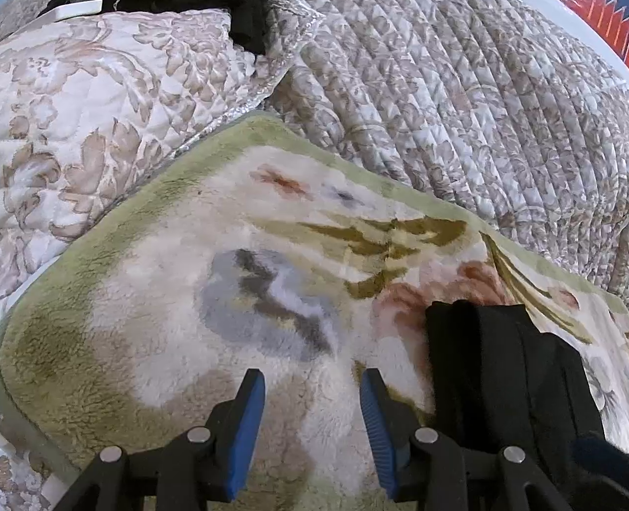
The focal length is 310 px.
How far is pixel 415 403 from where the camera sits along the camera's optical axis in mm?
165

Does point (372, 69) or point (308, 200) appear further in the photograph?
point (372, 69)

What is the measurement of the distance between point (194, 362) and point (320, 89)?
431 millimetres

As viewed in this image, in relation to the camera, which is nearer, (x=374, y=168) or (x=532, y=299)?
(x=532, y=299)

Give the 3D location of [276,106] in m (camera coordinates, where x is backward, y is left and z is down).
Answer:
(-0.446, 0.058, -0.241)

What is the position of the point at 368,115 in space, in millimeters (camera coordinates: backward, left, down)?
(-440, -84, -223)

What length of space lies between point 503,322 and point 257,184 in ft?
0.787

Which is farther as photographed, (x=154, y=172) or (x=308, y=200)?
(x=308, y=200)

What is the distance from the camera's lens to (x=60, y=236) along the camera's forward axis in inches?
6.25

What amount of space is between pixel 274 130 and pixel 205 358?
0.352 meters

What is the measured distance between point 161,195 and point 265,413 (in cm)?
18.1

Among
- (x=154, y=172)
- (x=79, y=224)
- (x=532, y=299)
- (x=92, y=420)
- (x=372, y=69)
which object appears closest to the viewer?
(x=92, y=420)

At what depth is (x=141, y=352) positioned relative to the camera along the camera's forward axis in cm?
13.1

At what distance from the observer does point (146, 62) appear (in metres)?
0.197

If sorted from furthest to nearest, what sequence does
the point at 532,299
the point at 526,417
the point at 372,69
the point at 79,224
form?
the point at 372,69 → the point at 532,299 → the point at 79,224 → the point at 526,417

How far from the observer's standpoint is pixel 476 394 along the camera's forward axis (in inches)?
5.56

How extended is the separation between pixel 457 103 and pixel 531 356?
428 mm

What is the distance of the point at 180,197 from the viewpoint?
22.5 cm

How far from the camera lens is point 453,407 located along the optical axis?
15.2 centimetres

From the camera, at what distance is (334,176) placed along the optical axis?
15.19 inches

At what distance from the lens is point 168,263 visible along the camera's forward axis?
0.585 feet

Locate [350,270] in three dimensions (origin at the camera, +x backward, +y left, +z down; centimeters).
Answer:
(-24.9, -3.0, 1.2)
